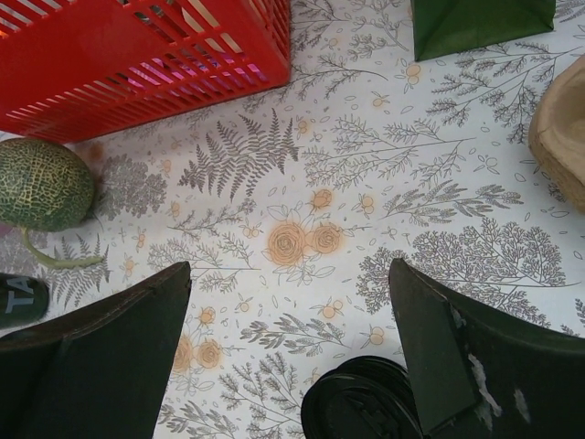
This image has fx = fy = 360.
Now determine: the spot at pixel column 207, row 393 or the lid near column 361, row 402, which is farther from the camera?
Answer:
spot at pixel column 207, row 393
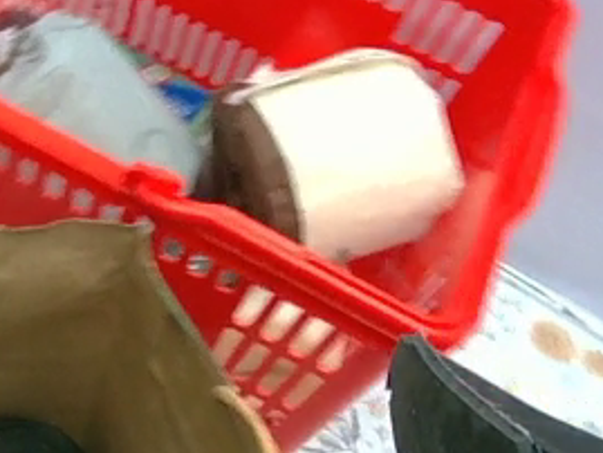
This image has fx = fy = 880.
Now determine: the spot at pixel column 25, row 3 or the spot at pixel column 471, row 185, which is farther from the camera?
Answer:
spot at pixel column 25, row 3
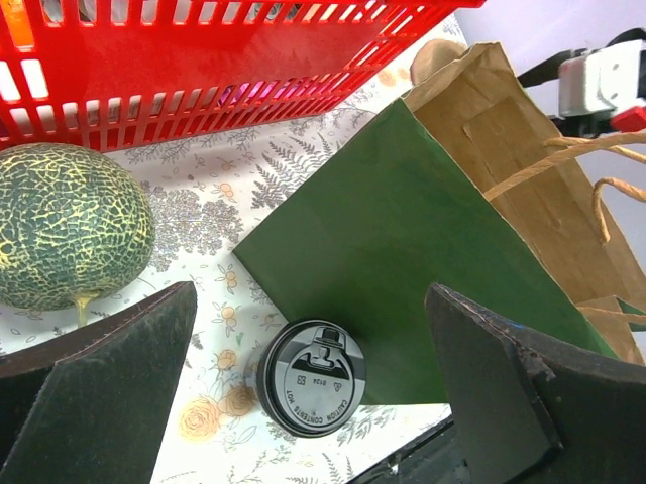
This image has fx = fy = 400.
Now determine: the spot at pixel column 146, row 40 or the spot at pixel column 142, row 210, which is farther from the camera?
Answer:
spot at pixel column 142, row 210
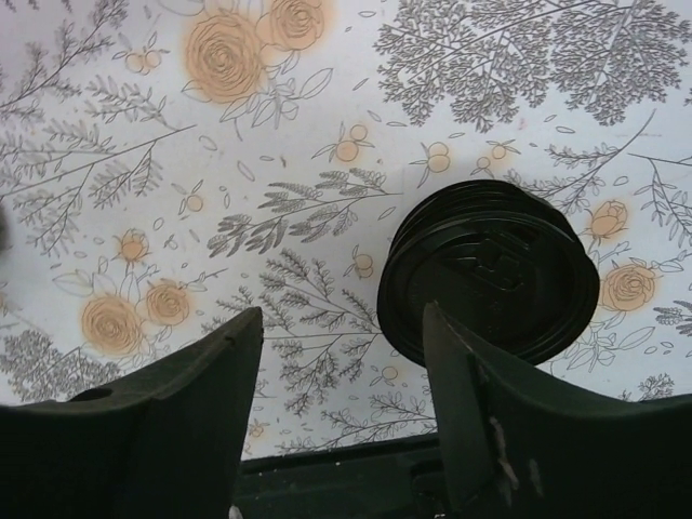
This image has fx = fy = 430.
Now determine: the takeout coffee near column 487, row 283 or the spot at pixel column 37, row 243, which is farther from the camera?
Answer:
spot at pixel column 37, row 243
